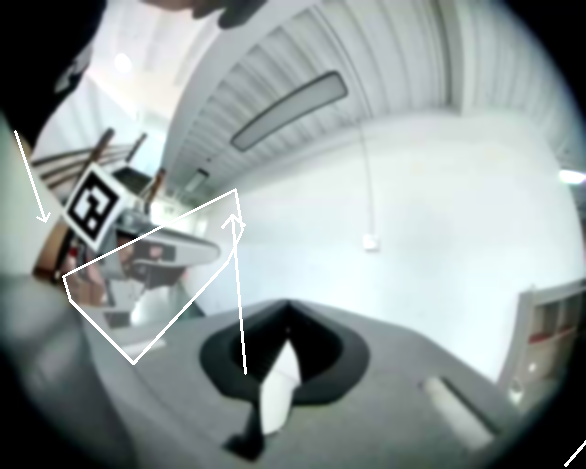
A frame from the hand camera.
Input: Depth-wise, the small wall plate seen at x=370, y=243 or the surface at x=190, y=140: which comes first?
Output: small wall plate seen at x=370, y=243
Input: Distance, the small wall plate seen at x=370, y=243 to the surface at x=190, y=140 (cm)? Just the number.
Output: 259
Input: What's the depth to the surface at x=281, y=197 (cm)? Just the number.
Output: 145
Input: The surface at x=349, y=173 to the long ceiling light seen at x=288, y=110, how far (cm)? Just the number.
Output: 69
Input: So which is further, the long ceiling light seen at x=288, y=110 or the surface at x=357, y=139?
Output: surface at x=357, y=139
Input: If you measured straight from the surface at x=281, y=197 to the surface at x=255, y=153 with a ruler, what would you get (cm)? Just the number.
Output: 96
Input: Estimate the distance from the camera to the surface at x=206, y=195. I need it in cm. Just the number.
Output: 314
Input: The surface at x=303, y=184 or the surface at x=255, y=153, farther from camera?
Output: surface at x=255, y=153
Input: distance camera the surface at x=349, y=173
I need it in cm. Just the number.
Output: 104
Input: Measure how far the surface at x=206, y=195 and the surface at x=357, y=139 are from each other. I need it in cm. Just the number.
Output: 346
